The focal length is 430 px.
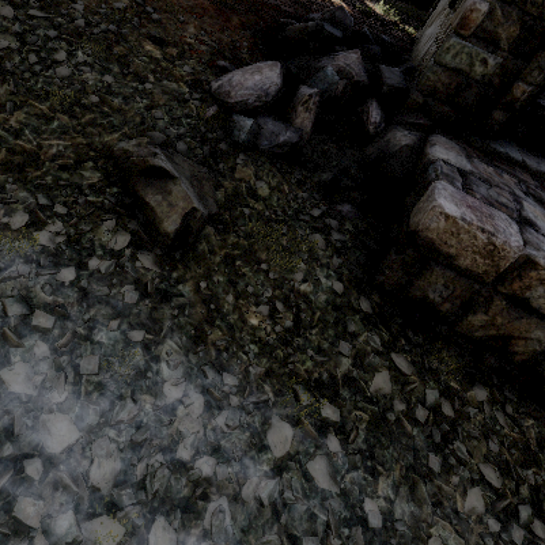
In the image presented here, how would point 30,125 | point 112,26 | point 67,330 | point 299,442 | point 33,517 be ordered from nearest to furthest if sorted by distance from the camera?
point 33,517, point 67,330, point 299,442, point 30,125, point 112,26

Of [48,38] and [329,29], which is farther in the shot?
[329,29]

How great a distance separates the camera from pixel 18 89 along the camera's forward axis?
13.9ft

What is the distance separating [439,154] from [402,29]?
6.78 meters

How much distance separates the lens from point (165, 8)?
19.5 ft

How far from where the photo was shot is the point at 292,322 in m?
4.29

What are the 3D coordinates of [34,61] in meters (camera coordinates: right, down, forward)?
(-2.76, -2.45, 4.45)

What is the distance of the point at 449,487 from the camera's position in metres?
4.23

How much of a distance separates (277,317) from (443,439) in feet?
5.98

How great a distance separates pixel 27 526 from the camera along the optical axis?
9.05ft

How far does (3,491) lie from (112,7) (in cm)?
584

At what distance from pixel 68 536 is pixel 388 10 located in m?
13.7

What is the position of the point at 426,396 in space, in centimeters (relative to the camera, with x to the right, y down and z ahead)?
(139, 111, 452)

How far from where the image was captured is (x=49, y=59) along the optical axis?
4599mm

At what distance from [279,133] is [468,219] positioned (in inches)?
92.3

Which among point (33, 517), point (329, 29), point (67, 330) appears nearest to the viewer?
point (33, 517)

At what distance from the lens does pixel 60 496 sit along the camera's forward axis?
2.90 m

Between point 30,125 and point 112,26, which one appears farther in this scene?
point 112,26

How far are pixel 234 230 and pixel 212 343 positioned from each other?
1271 millimetres

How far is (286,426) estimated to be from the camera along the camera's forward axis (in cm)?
380

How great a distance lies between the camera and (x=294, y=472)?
368 centimetres

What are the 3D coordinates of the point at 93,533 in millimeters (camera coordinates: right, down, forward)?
(-1159, 1631, 2885)

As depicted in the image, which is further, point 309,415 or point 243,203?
point 243,203
